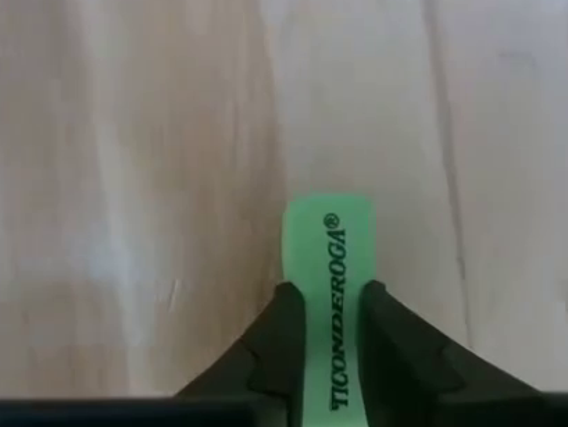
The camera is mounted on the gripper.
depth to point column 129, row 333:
10.4 centimeters.
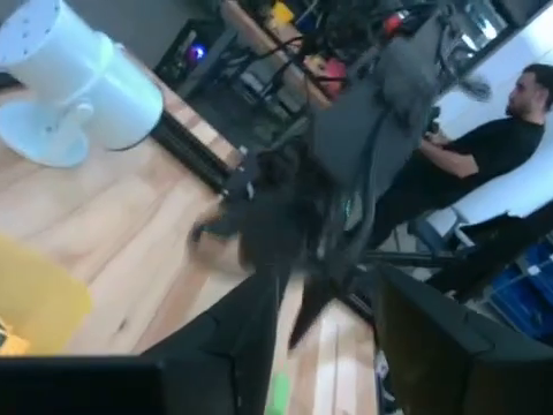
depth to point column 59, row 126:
43.8 centimeters.
